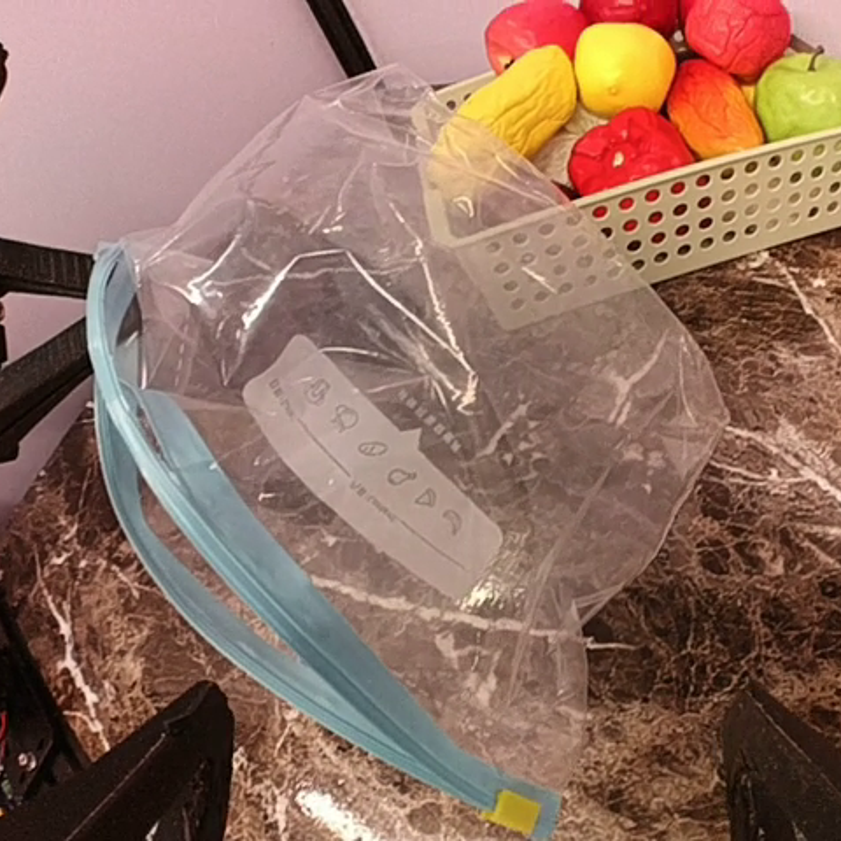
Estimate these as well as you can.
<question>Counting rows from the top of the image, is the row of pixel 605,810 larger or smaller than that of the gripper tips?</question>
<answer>The row number is larger for pixel 605,810.</answer>
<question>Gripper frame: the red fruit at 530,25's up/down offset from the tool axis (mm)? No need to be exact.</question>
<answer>Estimate: 177mm up.</answer>
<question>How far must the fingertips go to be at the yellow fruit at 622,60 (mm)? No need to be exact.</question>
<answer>Around 339mm, I'd say.</answer>
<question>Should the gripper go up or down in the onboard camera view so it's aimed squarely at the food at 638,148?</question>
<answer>Go up to aim at the food at 638,148.</answer>
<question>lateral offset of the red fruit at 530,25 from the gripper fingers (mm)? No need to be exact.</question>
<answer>It's 33mm right.</answer>
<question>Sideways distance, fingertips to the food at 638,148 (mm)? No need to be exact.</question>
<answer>86mm right, more or less.</answer>
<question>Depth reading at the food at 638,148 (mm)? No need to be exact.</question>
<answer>Estimated at 294mm.</answer>
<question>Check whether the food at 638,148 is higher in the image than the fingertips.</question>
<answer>Yes.</answer>
